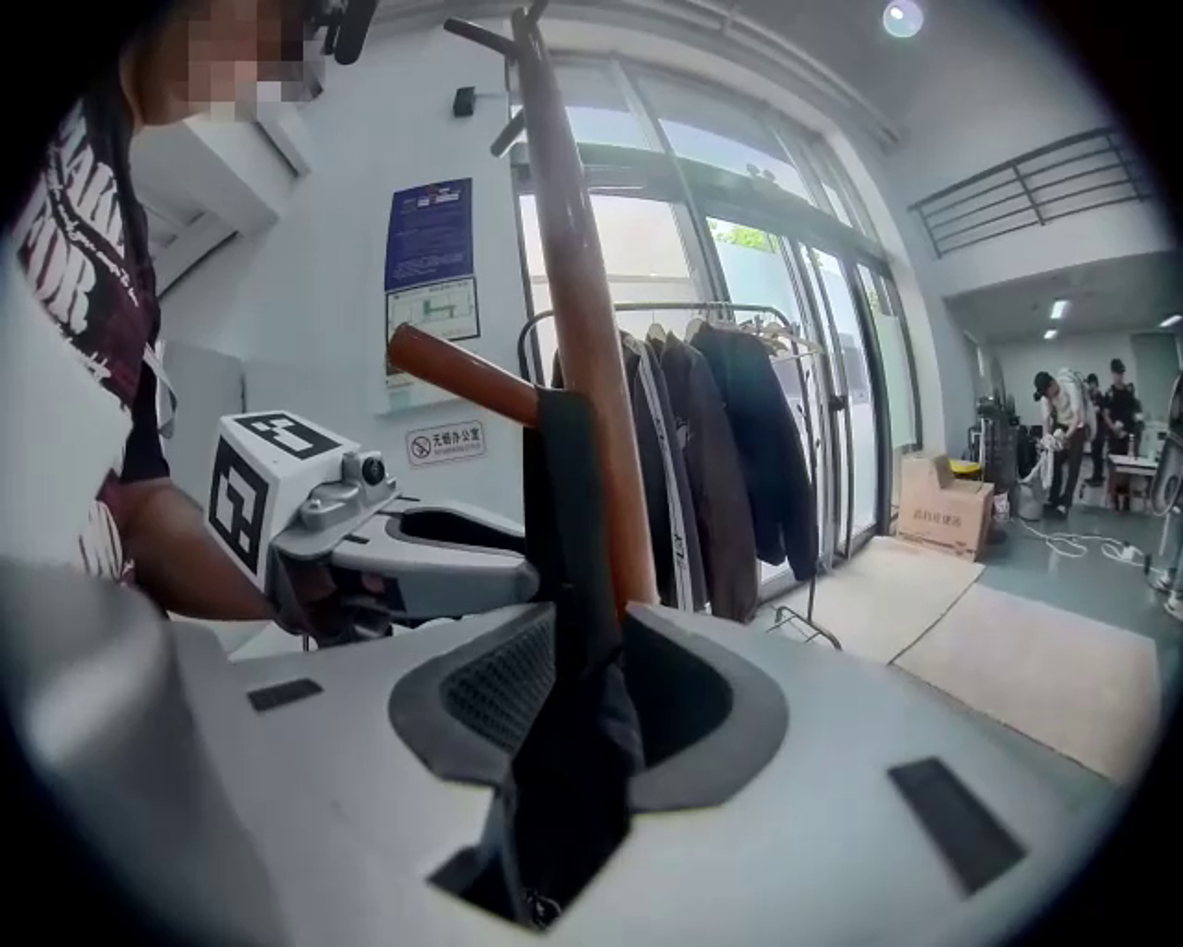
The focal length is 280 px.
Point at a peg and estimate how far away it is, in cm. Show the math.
Pixel: (463, 376)
Edge pixels: (457, 397), (476, 356)
Size in pixels = √((476 - 457)² + (397 - 356)²) = 45 px
Actual size ≈ 1.7 cm
Depth = focal length · actual size / size in pixels = 280 · 1.7 / 45 = 10.6 cm
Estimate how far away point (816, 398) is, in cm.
142.6
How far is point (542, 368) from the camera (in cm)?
82.4
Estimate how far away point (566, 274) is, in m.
0.129
